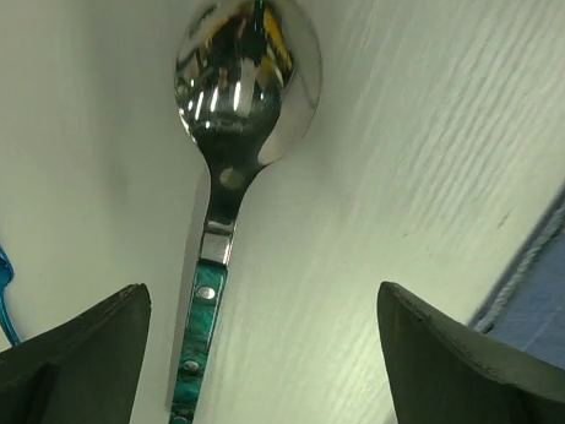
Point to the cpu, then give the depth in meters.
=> No cpu visible.
